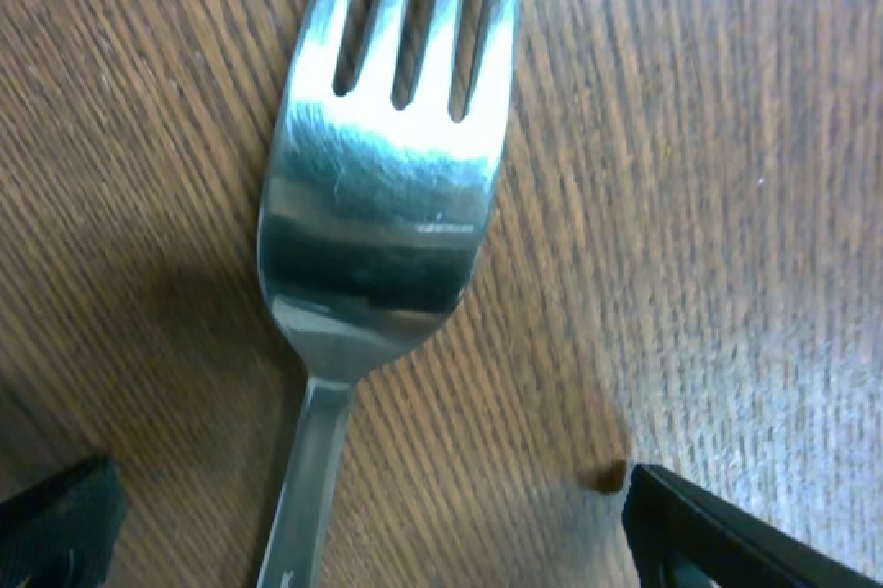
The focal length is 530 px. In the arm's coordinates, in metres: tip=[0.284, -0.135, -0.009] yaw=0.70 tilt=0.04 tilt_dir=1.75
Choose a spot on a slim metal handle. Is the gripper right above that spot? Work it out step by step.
Slim metal handle: at (295, 538)
Spot straight below the gripper: (367, 475)
Gap right in the picture ≈ -0.012 m
Gap up in the picture ≈ -0.012 m
Picture right, in the arm's axes = (cos(yaw), sin(yaw)) = (cos(0.70), sin(0.70)) = (0.765, 0.644)
Picture up, in the arm's axes = (-sin(yaw), cos(yaw)) = (-0.644, 0.765)
Move = gap right * picture right + gap up * picture up = -0.012 * (0.765, 0.644) + (-0.012) * (-0.644, 0.765) = (-0.001, -0.017) m
New position = tip + move = (0.284, -0.135) + (-0.001, -0.017) = (0.283, -0.152) m
Length of the move = sqrt((-0.001)^2 + (-0.017)^2) = 0.017 m
Lined up (within 0.02 m)? 0.017 < 0.02, so yes
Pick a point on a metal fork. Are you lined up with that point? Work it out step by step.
Metal fork: at (382, 171)
Spot straight below the gripper: (367, 475)
Gap right in the picture ≈ 0.002 m
Gap up in the picture ≈ 0.057 m
Picture right, in the arm's axes = (cos(yaw), sin(yaw)) = (cos(0.70), sin(0.70)) = (0.765, 0.644)
Picture up, in the arm's axes = (-sin(yaw), cos(yaw)) = (-0.644, 0.765)
Move = gap right * picture right + gap up * picture up = 0.002 * (0.765, 0.644) + 0.057 * (-0.644, 0.765) = (-0.035, 0.045) m
New position = tip + move = (0.284, -0.135) + (-0.035, 0.045) = (0.249, -0.090) m
Length of the move = sqrt((-0.035)^2 + 0.045^2) = 0.057 m
Lined up (within 0.02 m)? 0.057 >= 0.02, so no
